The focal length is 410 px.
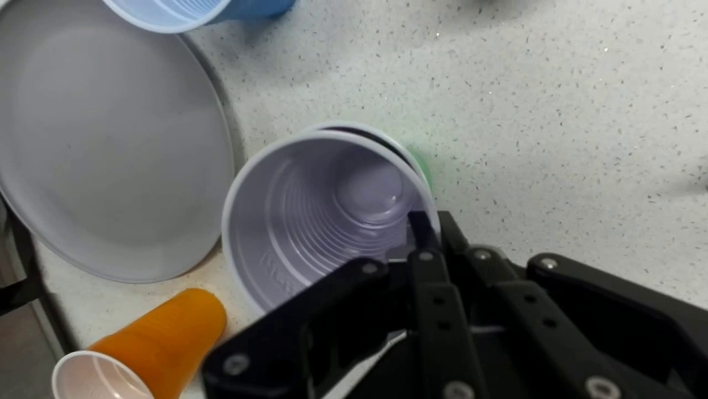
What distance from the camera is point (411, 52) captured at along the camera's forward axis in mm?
291

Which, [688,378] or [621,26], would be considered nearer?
[688,378]

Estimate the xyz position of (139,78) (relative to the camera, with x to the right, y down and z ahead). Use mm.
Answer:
(-181, -101, 339)

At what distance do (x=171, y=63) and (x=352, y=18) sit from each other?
0.150 metres

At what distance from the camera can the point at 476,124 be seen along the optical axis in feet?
0.968

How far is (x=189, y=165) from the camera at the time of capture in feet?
1.158

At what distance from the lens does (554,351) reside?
0.078 metres

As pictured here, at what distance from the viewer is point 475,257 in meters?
0.126

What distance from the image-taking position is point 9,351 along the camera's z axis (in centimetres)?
39.9

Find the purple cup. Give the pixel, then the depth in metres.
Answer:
(321,205), 0.242 metres

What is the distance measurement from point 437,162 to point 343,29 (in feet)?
0.392

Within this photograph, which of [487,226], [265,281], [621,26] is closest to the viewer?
[265,281]

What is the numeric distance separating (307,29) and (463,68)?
118mm

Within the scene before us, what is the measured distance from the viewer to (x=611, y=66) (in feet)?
0.868

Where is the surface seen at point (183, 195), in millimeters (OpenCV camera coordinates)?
(-155, -4, 364)

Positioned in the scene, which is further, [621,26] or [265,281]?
[621,26]

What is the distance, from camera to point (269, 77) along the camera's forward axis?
1.046ft
